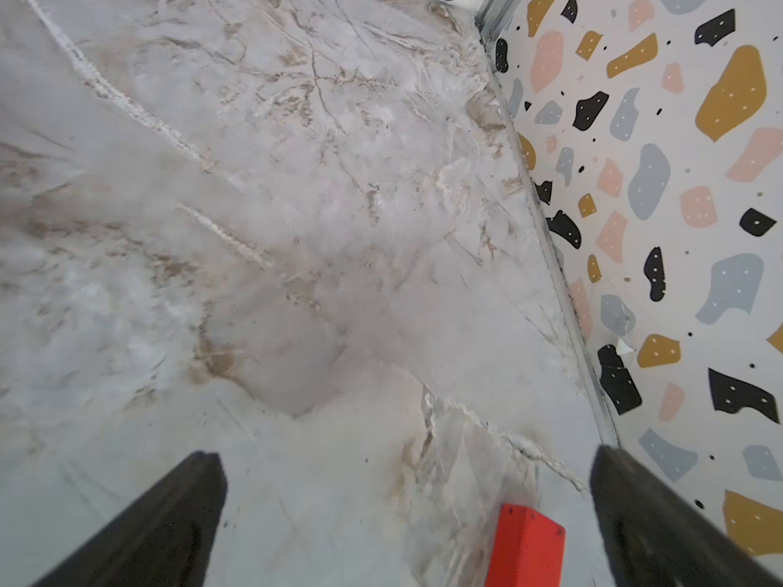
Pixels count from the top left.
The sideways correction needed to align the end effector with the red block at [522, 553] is six centimetres right.
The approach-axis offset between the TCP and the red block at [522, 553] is six centimetres.
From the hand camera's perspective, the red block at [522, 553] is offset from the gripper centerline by fifteen centimetres down.
